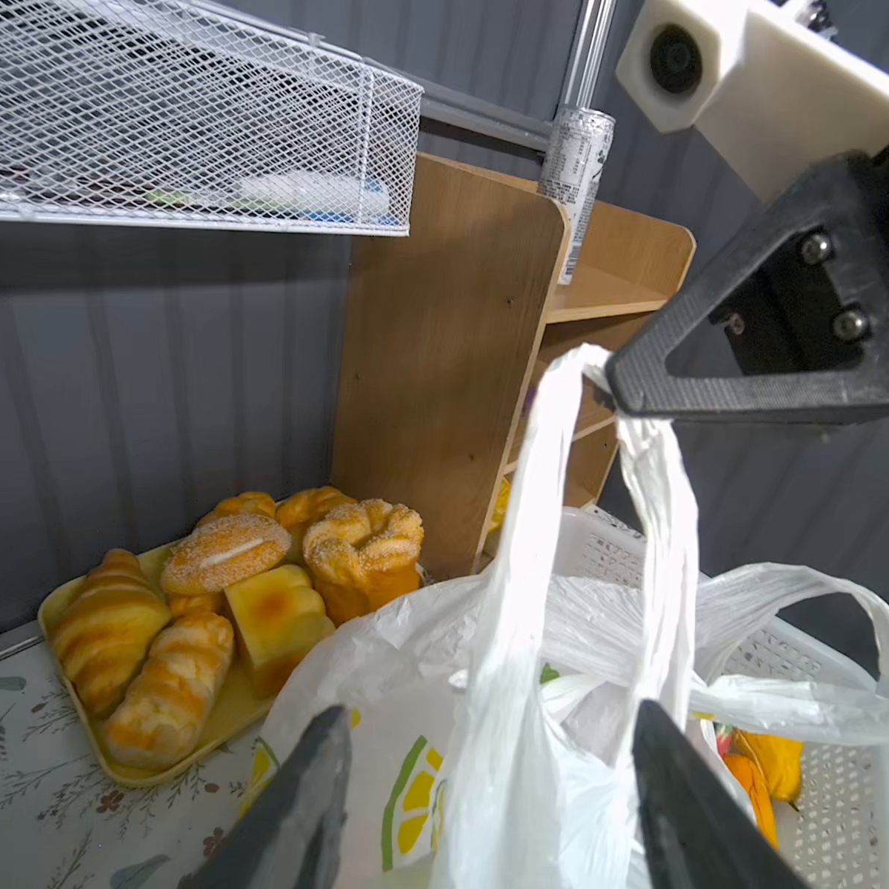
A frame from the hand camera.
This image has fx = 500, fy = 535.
depth from camera, the bag at <455, 770> vs the basket at <846, 847>: closer
Which way the bag at <455, 770> moves to reach the basket at <846, 847>, left or right in the image: right.
